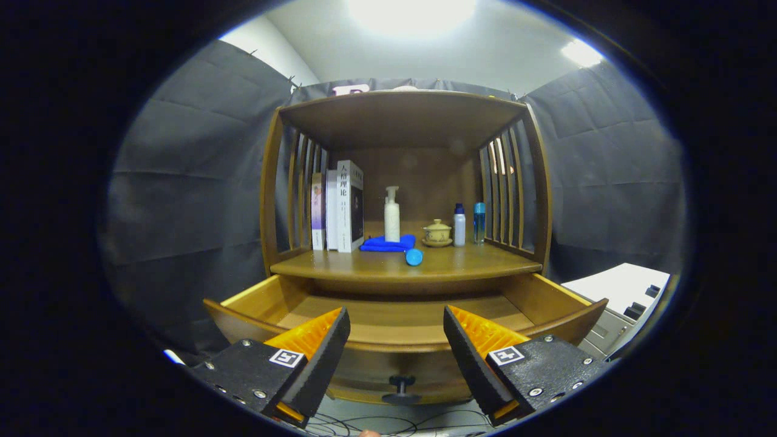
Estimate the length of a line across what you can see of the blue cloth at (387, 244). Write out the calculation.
Actual span ≈ 14.3 cm
Edge pixels: (361, 246), (414, 242)
Span in the image = √((414 - 361)² + (246 - 242)²) = 53 px
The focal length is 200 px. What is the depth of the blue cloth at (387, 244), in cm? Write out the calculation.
Depth = focal length × actual span / span in the image = 200 × 14.3 / 53 = 54.0 cm
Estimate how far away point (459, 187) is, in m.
0.640
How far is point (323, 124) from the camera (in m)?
0.426
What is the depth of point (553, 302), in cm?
21.5
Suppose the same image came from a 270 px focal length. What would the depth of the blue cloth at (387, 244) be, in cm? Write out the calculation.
Depth = focal length × actual span / span in the image = 270 × 14.3 / 53 = 72.8 cm
